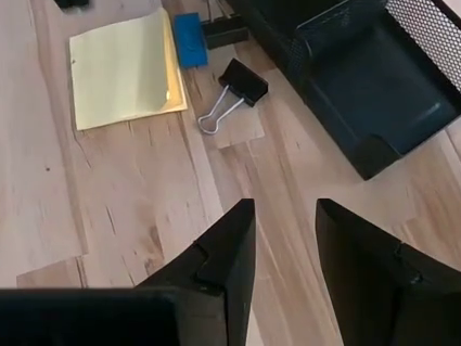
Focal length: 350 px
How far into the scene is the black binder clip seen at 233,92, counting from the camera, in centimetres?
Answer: 25.6
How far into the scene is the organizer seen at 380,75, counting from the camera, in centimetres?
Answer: 27.0
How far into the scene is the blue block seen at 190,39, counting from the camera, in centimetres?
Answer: 26.5
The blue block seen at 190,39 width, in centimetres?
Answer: 2.1
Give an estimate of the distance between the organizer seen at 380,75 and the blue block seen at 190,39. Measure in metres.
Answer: 0.147
